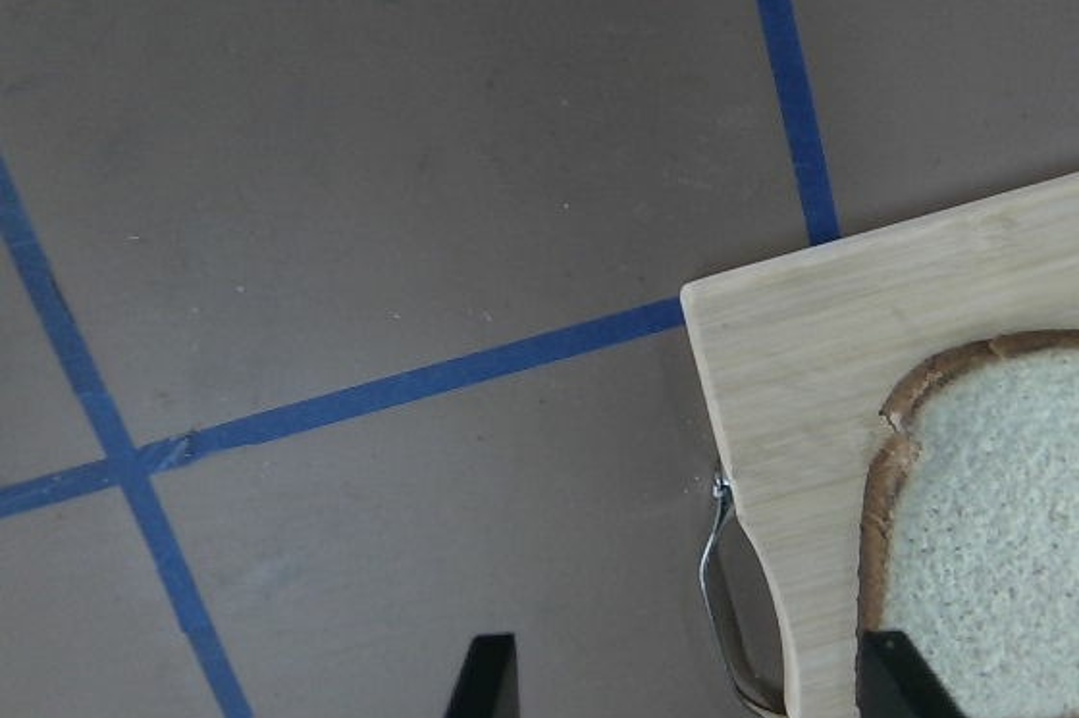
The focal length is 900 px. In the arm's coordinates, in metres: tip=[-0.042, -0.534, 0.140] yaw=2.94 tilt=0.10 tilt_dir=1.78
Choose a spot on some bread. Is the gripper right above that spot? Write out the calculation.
Bread: pixel (1033, 487)
Spot straight below the gripper: (640, 443)
Gap right in the image ≈ 0.123 m
Gap up in the image ≈ -0.012 m
Image right, in the arm's axes = (cos(yaw), sin(yaw)) = (cos(2.94), sin(2.94)) = (-0.980, 0.200)
Image up, in the arm's axes = (-sin(yaw), cos(yaw)) = (-0.200, -0.980)
Move = gap right × image right + gap up × image up = 0.123 × (-0.980, 0.200) + (-0.012) × (-0.200, -0.980) = (-0.118, 0.036) m
Target = tip + move = (-0.042, -0.534) + (-0.118, 0.036) = (-0.160, -0.498) m
Length of the move = √((-0.118)² + 0.036²) = 0.123 m
Lined up (within 0.02 m)? 0.123 ≥ 0.02, so no
